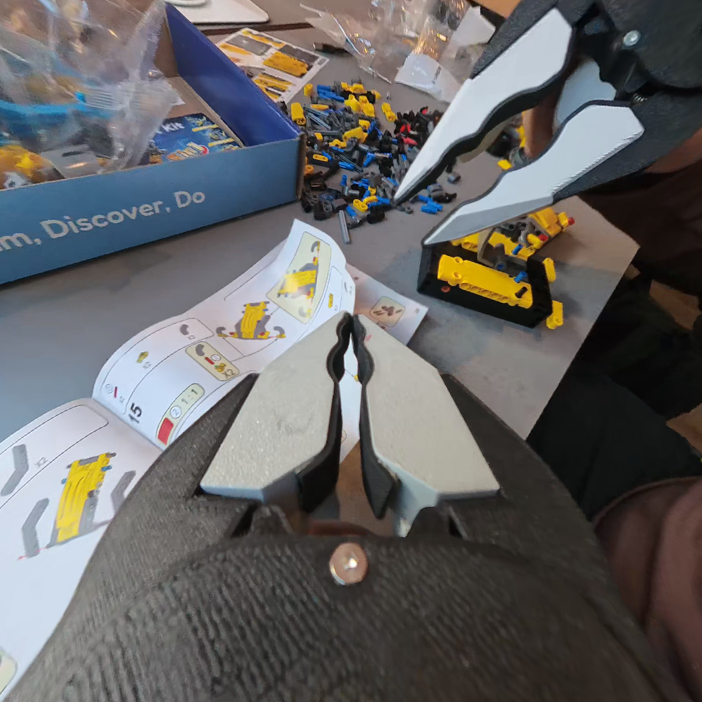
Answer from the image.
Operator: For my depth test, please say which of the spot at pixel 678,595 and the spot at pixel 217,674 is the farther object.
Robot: the spot at pixel 678,595
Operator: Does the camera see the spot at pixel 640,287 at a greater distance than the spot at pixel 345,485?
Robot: yes
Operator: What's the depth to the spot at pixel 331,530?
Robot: roughly 0.163 m
